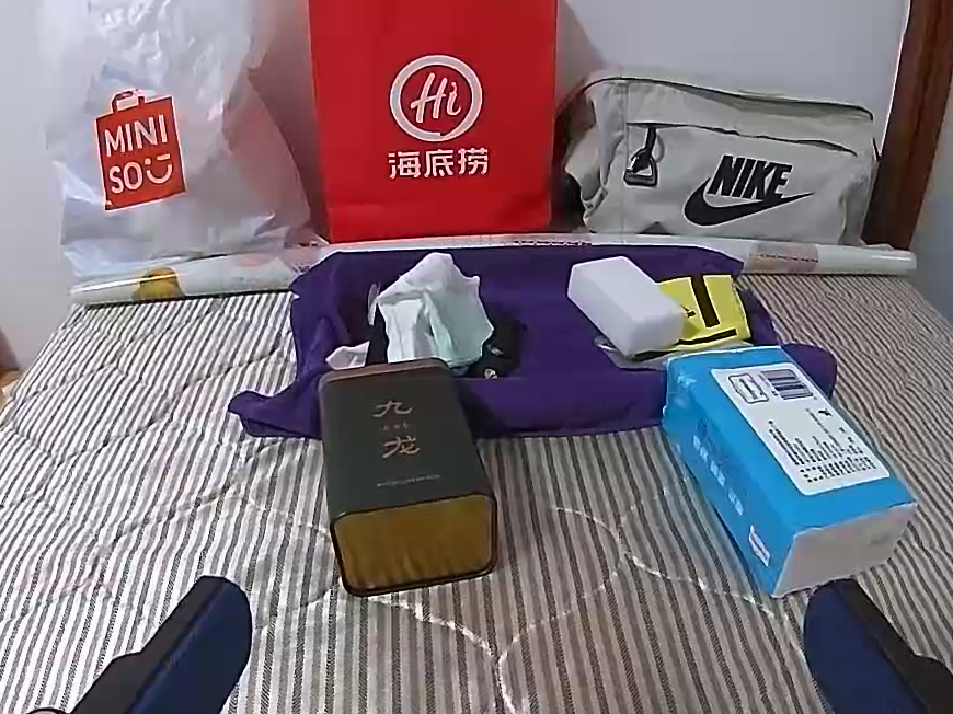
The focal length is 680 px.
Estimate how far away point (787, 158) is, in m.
0.63
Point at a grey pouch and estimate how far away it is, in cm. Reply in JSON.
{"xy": [726, 170], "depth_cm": 62.2}
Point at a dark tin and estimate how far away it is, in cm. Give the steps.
Location: (409, 476)
Opposite edges: (326, 487), (483, 463)
Size in the image = √((483 - 326)² + (487 - 463)²) = 159 px
True size ≈ 7.7 cm
Distance = focal length × true size / size in the image = 680 × 7.7 / 159 = 32.9 cm
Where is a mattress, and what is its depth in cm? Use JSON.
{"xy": [540, 674], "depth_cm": 30.0}
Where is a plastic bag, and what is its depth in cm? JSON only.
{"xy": [168, 115], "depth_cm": 48.2}
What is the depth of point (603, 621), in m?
0.33
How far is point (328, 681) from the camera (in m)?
0.29
